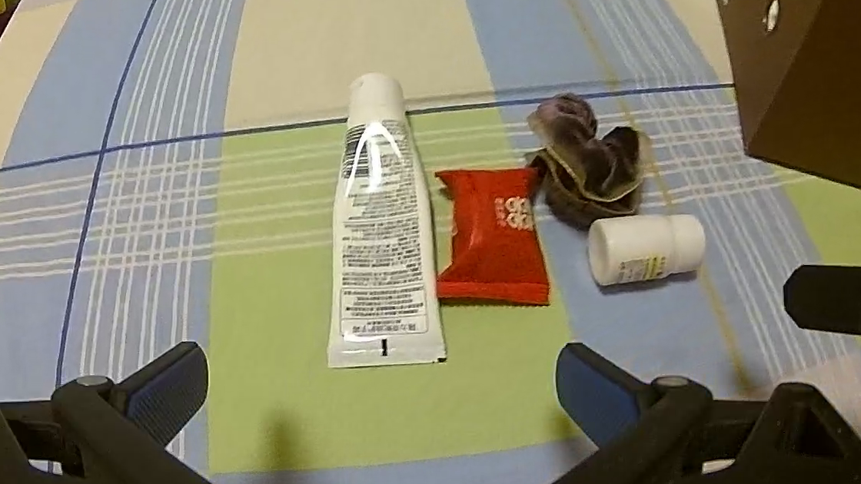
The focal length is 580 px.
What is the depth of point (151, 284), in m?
0.245
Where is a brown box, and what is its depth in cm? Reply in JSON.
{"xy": [857, 87], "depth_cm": 20.3}
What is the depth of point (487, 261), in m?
0.227
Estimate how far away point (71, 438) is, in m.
0.079
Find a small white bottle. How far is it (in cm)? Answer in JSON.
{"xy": [626, 250], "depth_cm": 21.4}
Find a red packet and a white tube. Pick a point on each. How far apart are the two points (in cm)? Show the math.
Red packet: at (498, 260), depth ≈ 22.7 cm
White tube: at (383, 312), depth ≈ 22.6 cm
Gap in the image plane ≈ 5.1 cm
Depth gap = 22.7 - 22.6 = 0.1 cm
Total distance = sqrt(gap in the image plane^2 + depth gap^2) = sqrt(5.1^2 + 0.1^2) = 5.1 cm
